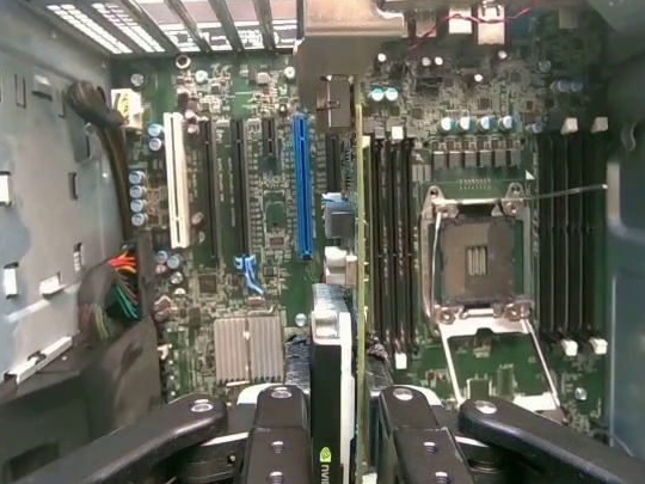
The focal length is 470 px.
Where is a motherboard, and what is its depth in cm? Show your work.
Location: (480, 151)
Edges: (133, 221), (602, 221)
Apparent size = 602 - 133 = 469 px
Physical size: about 31.6 cm
Depth = focal length * physical size / apparent size = 470 * 31.6 / 469 = 31.7 cm
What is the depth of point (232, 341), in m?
0.316
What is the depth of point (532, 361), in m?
0.327
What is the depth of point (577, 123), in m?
0.305
